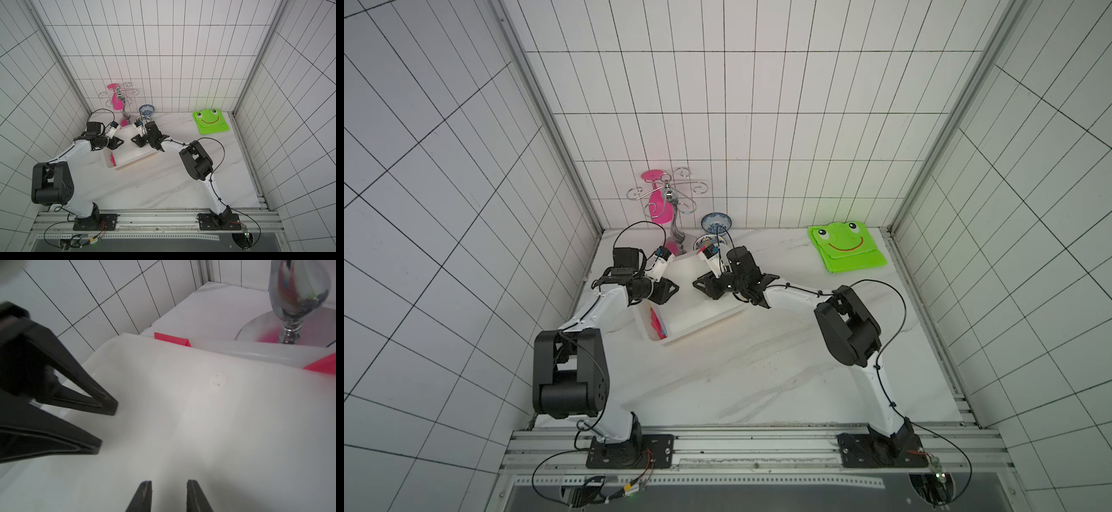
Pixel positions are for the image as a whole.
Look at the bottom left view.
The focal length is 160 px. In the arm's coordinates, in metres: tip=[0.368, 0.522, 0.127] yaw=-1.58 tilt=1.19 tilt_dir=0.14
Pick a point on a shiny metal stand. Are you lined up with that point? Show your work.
Shiny metal stand: at (298, 291)
Going straight down, the gripper lands at: (180, 497)
Offset right in the picture ≈ 0.140 m
Offset up in the picture ≈ 0.167 m
Picture right, in the arm's axes = (cos(yaw), sin(yaw)) = (cos(-1.58), sin(-1.58)) = (-0.009, -1.000)
Picture up, in the arm's axes = (-sin(yaw), cos(yaw)) = (1.000, -0.009)
Move = offset right × picture right + offset up × picture up = 0.140 × (-0.009, -1.000) + 0.167 × (1.000, -0.009) = (0.166, -0.142) m
New position = tip + move = (0.368, 0.522) + (0.166, -0.142) = (0.534, 0.380) m
Length of the move = √(0.166² + (-0.142)²) = 0.218 m
Lined up (within 0.02 m)? 0.218 ≥ 0.02, so no
